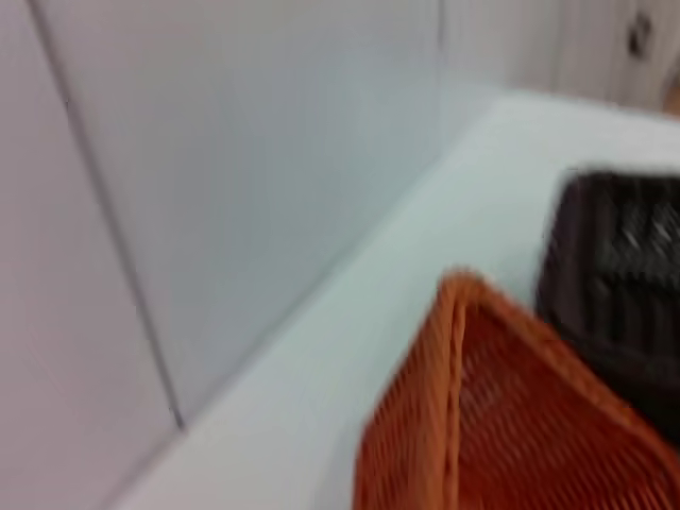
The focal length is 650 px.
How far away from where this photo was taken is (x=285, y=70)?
43.2 centimetres

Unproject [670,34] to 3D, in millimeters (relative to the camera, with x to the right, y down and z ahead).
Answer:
(1203, -797, 2324)

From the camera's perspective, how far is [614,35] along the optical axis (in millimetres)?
1378

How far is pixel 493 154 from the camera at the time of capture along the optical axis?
2.323ft

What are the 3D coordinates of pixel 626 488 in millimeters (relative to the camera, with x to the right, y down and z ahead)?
(157, 124, 351)

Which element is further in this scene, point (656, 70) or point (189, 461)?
point (656, 70)

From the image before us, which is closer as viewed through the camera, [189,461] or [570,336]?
[570,336]

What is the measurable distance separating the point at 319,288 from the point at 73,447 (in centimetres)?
24.1

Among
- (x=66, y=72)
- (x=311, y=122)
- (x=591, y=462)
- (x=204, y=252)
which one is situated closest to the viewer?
(x=66, y=72)

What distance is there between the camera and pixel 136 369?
389 millimetres

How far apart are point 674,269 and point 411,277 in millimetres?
198

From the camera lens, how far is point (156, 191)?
36.2 cm

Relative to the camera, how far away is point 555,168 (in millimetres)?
677

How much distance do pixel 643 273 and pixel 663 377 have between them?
6.87 inches

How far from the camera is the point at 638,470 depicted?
34.6cm

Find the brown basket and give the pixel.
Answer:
(623, 277)

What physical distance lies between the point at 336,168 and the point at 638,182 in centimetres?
22.4

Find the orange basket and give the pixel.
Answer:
(500, 425)

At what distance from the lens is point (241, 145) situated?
414mm
